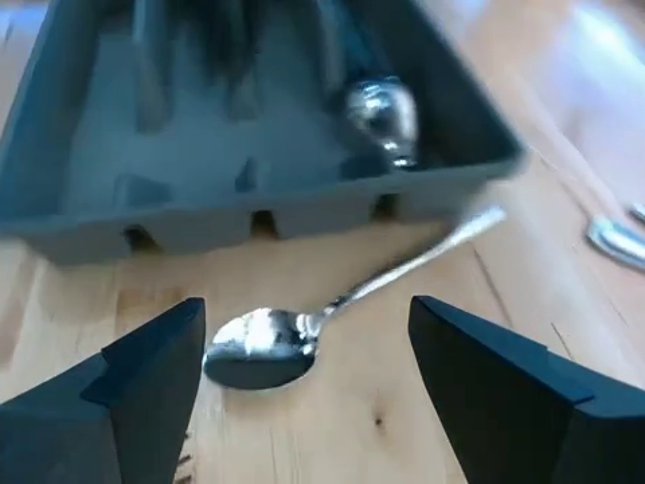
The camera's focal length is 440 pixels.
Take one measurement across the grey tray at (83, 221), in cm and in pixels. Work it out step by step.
True size ≈ 24.4 cm
Edge pixels: (3, 132), (511, 132)
Apparent size = 511 - 3 = 508 px
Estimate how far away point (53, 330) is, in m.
0.20
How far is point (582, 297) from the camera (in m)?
0.20
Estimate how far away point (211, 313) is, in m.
0.20
